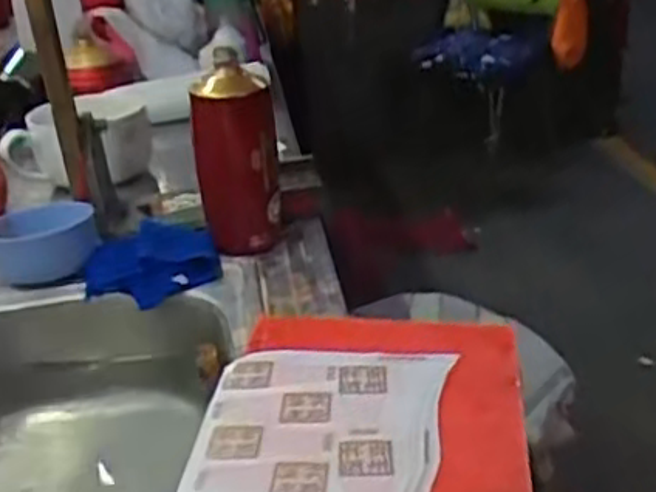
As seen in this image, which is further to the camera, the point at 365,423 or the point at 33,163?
the point at 33,163

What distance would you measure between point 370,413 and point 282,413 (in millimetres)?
63

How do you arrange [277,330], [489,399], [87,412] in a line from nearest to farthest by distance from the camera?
[489,399] < [277,330] < [87,412]

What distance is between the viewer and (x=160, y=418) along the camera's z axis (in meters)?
0.817

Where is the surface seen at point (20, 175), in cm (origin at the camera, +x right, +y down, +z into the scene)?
(-39.9, -9.2, 115.4)

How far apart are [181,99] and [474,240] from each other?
174.4 centimetres

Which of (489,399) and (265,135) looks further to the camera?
(265,135)

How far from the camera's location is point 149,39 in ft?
5.274

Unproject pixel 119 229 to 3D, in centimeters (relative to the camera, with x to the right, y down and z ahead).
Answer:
(-22.2, -1.7, 94.4)

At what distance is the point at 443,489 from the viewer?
0.551 metres

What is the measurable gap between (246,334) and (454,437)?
224 millimetres

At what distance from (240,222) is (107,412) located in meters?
0.231

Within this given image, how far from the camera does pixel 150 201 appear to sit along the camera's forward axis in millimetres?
1017

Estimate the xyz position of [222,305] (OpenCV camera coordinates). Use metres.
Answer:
(-0.100, 0.056, 0.829)

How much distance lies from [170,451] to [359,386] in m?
0.211

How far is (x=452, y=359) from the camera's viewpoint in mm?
686

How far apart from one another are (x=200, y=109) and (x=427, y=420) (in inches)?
15.52

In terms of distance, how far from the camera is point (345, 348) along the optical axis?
71.2cm

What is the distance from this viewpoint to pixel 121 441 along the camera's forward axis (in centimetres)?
79.0

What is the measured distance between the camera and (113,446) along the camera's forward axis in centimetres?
78.6

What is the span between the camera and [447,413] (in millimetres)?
627

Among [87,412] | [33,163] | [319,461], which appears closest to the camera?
[319,461]

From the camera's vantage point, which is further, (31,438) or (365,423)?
(31,438)
